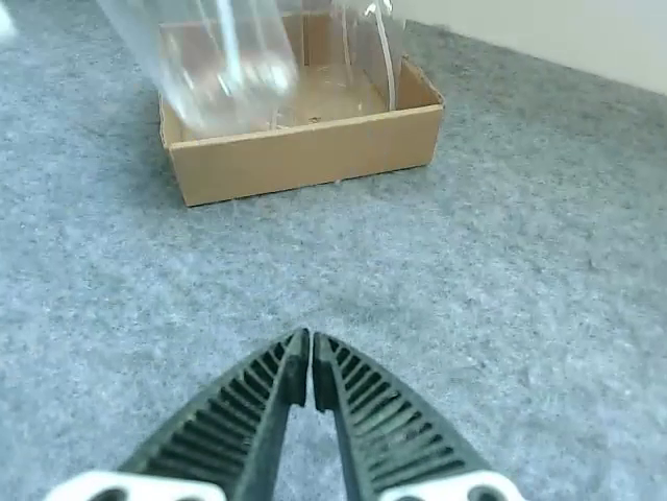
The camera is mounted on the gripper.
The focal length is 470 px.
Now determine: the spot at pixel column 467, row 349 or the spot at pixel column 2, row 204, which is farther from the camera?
the spot at pixel column 2, row 204

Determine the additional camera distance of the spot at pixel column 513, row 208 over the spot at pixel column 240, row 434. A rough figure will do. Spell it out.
one hundred seventy-seven millimetres

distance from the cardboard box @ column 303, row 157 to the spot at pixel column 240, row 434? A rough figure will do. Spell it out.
one hundred eighty-eight millimetres

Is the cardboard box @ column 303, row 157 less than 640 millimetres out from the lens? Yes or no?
yes

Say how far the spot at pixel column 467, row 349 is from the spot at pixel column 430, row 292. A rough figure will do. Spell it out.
thirty-three millimetres

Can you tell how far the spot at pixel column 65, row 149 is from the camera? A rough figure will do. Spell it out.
two hundred ninety-six millimetres

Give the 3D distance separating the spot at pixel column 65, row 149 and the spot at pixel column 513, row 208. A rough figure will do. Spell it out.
two hundred seventy-five millimetres

